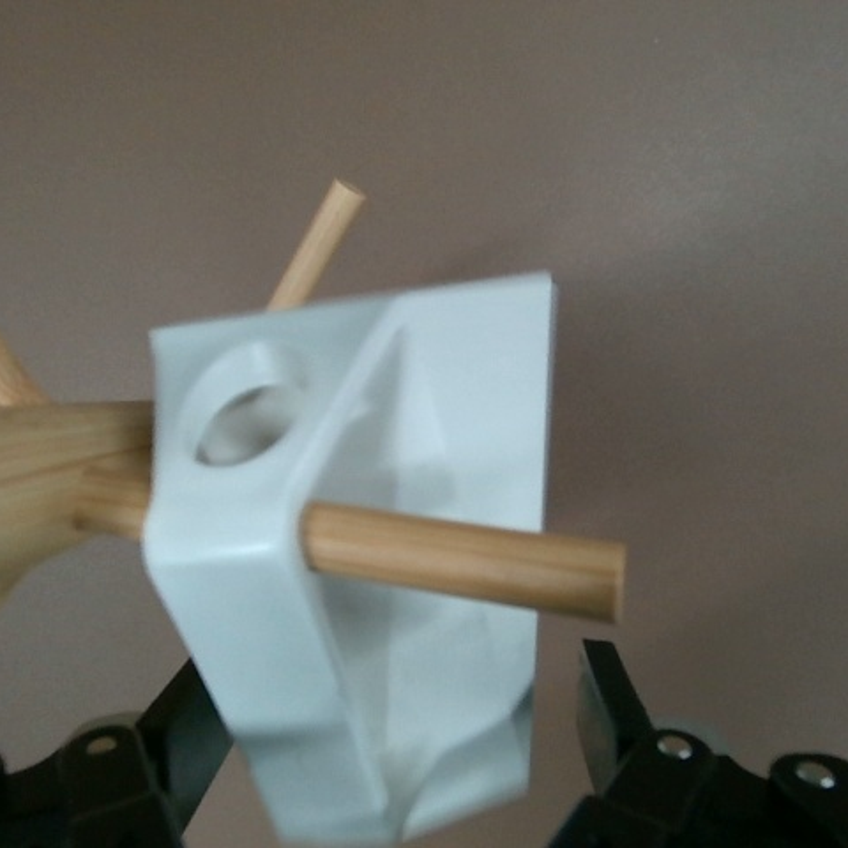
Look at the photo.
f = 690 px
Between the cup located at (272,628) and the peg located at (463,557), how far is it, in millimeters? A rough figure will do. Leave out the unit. 31
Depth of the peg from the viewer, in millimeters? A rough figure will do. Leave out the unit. 87
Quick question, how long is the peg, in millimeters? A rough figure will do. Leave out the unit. 42
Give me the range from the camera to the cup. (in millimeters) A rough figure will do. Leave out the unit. 98
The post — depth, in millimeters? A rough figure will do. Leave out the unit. 82
